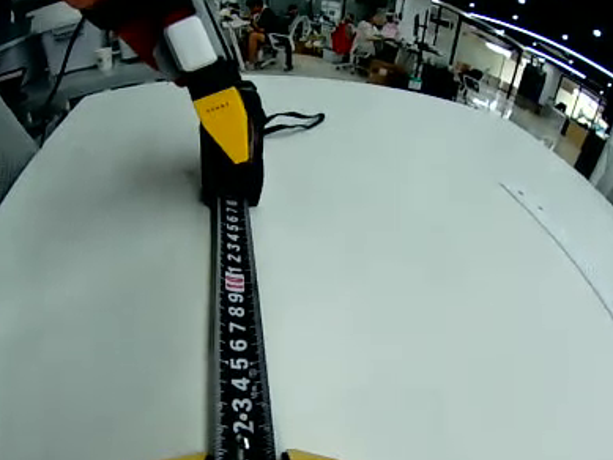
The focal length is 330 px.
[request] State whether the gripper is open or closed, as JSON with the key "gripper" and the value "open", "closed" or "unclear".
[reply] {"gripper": "unclear"}
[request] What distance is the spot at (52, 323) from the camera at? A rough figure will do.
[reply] around 5 inches
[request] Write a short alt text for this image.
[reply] Extended tape measure on a white table
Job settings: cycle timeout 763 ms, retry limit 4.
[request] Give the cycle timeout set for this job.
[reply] 763 ms
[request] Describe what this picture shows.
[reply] A tape measure with a black, numbered blade is extended across a white tabletop toward the camera, with an office and seated people in the background.
